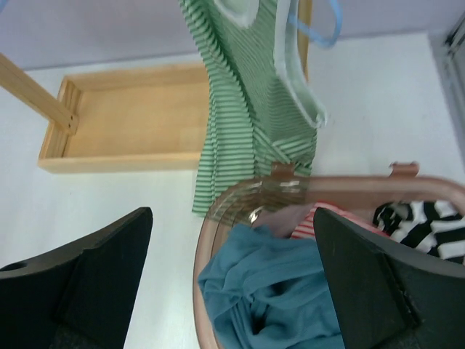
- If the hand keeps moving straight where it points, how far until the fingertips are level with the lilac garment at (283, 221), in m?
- That'd be 0.161 m.
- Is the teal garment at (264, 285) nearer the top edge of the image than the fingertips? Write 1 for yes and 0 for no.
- 0.
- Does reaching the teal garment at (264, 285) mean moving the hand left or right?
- My answer: right.
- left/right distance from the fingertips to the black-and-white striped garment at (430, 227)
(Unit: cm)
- Probably 28.6 cm to the right.
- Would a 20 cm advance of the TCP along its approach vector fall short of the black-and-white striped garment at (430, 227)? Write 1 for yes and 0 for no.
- 0
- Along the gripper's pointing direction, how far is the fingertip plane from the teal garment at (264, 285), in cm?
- Roughly 4.0 cm.
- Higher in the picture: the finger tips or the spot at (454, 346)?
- The finger tips are higher in the picture.
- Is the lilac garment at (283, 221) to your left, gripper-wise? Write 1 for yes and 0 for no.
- 0
